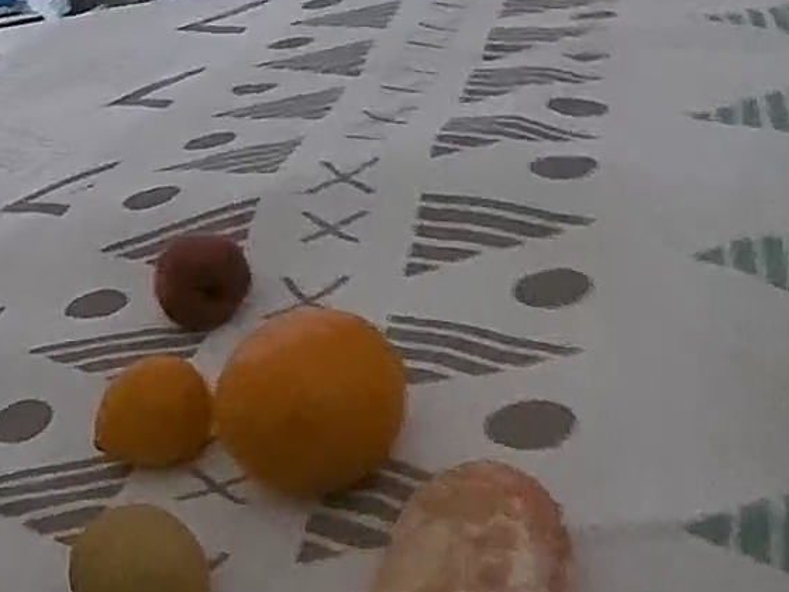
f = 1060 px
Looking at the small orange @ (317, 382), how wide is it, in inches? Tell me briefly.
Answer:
Best guess: 1.5 inches.
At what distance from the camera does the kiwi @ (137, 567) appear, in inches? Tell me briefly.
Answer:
Close to 7.1 inches.
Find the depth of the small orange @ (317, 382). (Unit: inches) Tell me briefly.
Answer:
Around 7.9 inches.
